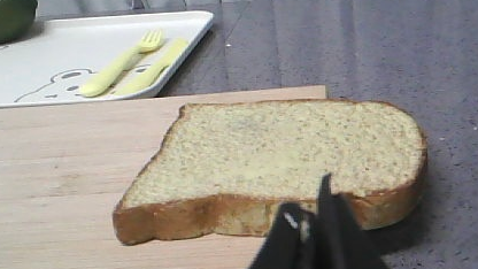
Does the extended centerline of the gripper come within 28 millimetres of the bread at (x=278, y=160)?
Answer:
No.
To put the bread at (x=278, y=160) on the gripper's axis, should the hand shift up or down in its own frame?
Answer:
Down.
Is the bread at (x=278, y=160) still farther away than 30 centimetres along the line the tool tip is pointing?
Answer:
No.
